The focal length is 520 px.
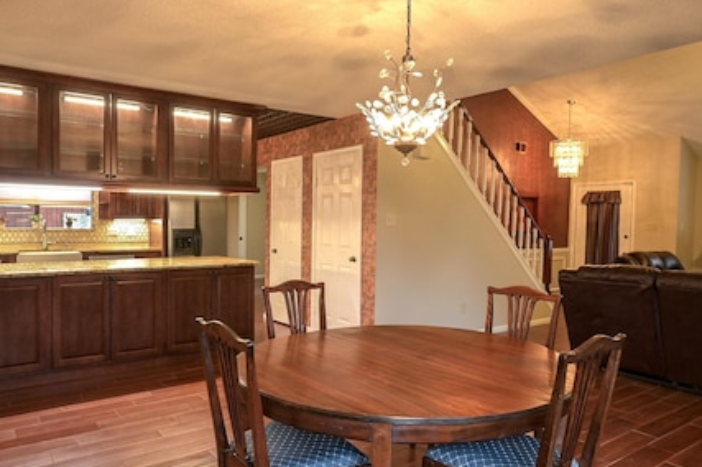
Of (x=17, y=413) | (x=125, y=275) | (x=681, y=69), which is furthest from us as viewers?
(x=681, y=69)

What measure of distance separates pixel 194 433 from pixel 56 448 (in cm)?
78

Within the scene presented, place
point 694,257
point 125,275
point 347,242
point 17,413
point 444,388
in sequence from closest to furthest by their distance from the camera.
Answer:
point 444,388
point 17,413
point 125,275
point 347,242
point 694,257

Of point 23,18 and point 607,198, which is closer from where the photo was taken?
point 23,18

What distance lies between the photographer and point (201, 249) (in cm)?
941

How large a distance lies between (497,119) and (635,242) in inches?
116

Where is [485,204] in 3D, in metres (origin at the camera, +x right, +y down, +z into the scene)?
(1.53, -0.33, 6.27)

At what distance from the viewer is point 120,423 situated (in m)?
3.21

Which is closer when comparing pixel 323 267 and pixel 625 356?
pixel 625 356

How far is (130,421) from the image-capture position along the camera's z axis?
324 cm

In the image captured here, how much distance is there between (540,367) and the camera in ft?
7.38

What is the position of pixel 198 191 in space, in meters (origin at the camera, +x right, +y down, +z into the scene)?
(-1.47, -0.40, 4.89)

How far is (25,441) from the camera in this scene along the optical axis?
2.88 m

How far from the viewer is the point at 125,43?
330 centimetres

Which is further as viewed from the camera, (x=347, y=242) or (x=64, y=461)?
(x=347, y=242)

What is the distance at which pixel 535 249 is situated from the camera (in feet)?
23.0

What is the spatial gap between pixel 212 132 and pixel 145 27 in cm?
188

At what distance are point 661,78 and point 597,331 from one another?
4.16m

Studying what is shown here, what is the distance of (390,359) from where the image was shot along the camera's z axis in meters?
2.32

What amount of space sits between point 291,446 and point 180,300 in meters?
2.95

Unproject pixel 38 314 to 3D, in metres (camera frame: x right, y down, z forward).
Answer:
(-2.41, 0.63, 3.81)

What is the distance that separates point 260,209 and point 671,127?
6.79 m

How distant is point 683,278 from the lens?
4099 millimetres
